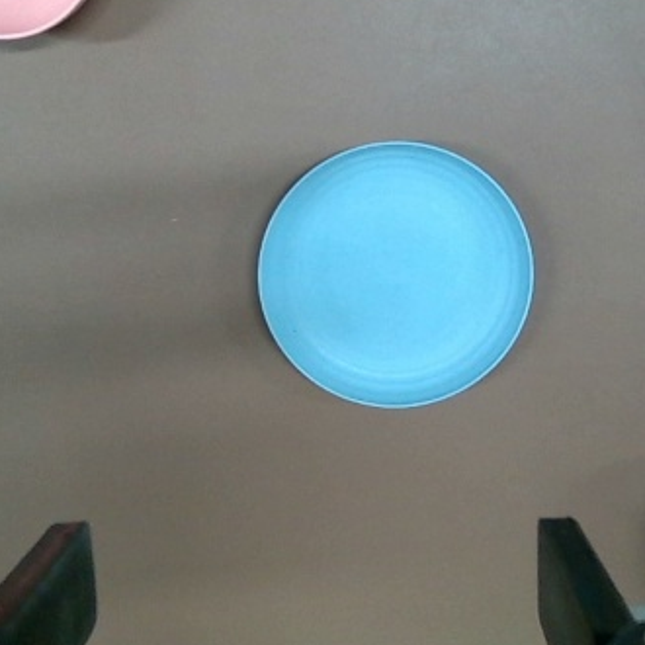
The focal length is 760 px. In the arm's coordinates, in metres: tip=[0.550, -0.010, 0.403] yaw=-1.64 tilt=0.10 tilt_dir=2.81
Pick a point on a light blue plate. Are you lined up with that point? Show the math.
Light blue plate: pixel (397, 274)
Spot straight below the gripper: (362, 217)
Error right in the image ~ 0.025 m
Error up in the image ~ -0.043 m
Image right, in the arm's axes = (cos(yaw), sin(yaw)) = (cos(-1.64), sin(-1.64)) = (-0.069, -0.998)
Image up, in the arm's axes = (-sin(yaw), cos(yaw)) = (0.998, -0.069)
Move = error right * image right + error up * image up = 0.025 * (-0.069, -0.998) + (-0.043) * (0.998, -0.069) = (-0.045, -0.022) m
New position = tip + move = (0.550, -0.010) + (-0.045, -0.022) = (0.505, -0.032) m
Distance to move = sqrt((-0.045)**2 + (-0.022)**2) = 0.050 m
Lined up (within 0.02 m)? 0.050 >= 0.02, so no
